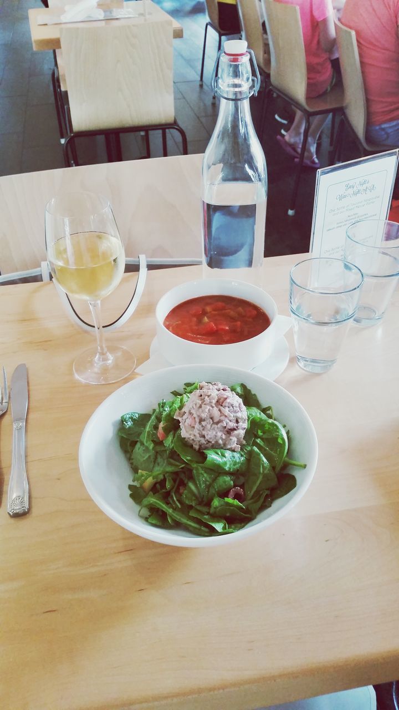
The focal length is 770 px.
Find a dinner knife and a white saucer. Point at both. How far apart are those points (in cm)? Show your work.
Dinner knife: pixel (18, 445), depth ≈ 73.1 cm
White saucer: pixel (261, 369), depth ≈ 80.4 cm
Difference across the image ≈ 24.7 cm
Depth difference = 80.4 - 73.1 = 7.3 cm
Distance = √(difference across the image² + depth difference²) = √(24.7² + 7.3²) = 25.8 cm
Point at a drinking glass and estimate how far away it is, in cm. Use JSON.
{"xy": [88, 272], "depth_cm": 78.0}
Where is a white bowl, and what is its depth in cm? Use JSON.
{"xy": [144, 399], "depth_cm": 71.5}
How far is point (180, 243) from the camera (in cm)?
124.7
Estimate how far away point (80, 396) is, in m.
0.793
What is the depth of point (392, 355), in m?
0.835
